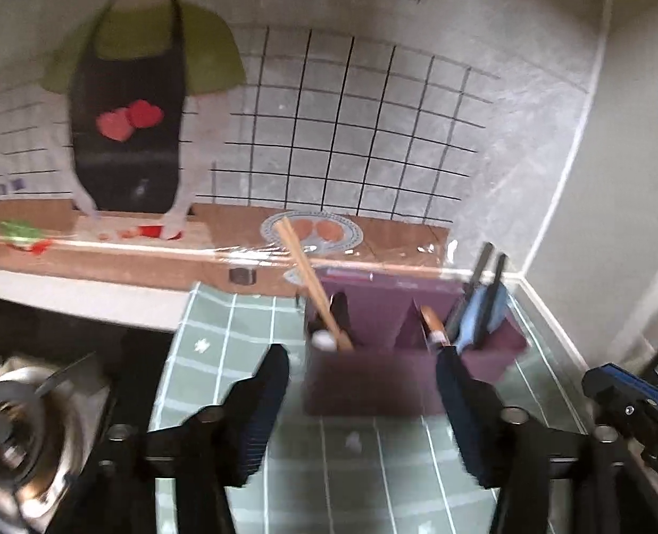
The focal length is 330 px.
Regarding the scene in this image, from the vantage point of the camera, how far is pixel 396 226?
1.219 ft

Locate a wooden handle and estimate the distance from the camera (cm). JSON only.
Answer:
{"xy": [432, 322], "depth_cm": 24.4}

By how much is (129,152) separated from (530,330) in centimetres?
53.3

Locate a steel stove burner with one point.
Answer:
(14, 437)

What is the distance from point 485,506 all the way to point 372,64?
421 millimetres

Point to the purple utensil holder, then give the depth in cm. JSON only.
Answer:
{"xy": [360, 383], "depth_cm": 24.2}

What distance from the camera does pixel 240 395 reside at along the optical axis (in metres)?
0.09

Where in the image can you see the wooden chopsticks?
(307, 282)

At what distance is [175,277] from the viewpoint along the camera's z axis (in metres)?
0.38

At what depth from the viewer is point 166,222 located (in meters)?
0.35

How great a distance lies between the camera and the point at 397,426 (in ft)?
0.89

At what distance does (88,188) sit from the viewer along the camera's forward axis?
1.025 feet

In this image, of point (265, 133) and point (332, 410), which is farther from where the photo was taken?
point (265, 133)

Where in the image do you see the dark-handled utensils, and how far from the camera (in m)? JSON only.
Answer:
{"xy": [491, 290], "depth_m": 0.272}

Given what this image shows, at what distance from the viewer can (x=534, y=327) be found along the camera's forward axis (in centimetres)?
36.8

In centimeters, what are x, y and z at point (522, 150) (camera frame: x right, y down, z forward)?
(22.5, -13.9, 31.9)

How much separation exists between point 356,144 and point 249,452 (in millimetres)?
300

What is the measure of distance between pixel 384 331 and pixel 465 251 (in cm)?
17.4

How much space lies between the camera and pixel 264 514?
194 mm

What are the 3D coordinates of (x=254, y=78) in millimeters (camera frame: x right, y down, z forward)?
(-75, -179, 270)

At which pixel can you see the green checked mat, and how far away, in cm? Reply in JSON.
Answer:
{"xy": [386, 516], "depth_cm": 20.1}

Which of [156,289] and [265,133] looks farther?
[156,289]
